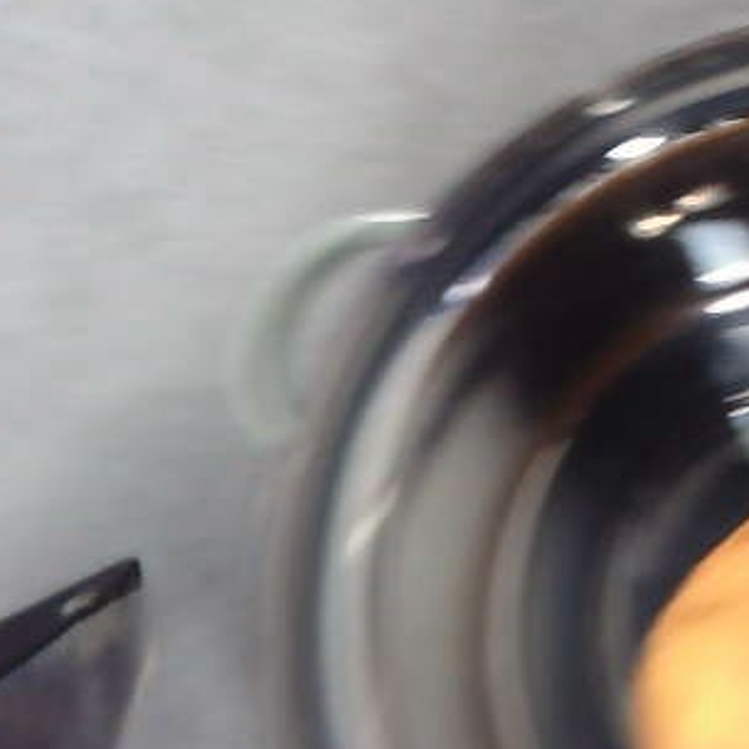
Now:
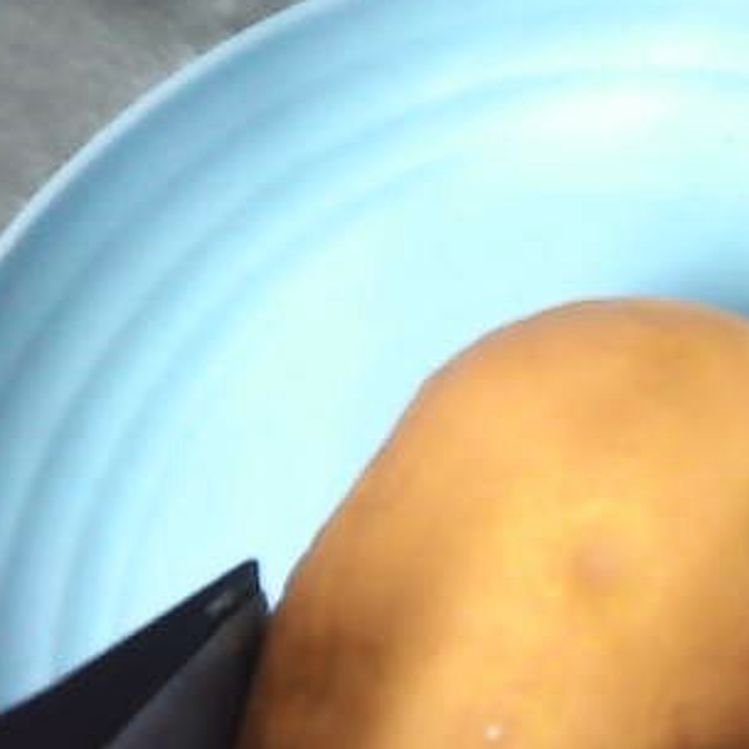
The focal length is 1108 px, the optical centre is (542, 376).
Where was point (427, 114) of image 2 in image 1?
out of view
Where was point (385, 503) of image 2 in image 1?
moved
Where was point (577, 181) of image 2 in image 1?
out of view
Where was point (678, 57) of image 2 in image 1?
out of view
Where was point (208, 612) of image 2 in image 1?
on the gripper
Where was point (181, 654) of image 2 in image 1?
on the gripper
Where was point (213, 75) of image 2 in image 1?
out of view
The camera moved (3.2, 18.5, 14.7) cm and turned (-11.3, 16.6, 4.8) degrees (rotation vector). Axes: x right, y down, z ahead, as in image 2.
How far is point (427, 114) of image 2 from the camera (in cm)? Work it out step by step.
In image 1: out of view, so can't triangulate
Depth ≈ 16.1 cm
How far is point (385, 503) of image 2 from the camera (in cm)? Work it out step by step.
In image 1: it moved, so can't triangulate
Depth ≈ 10.6 cm
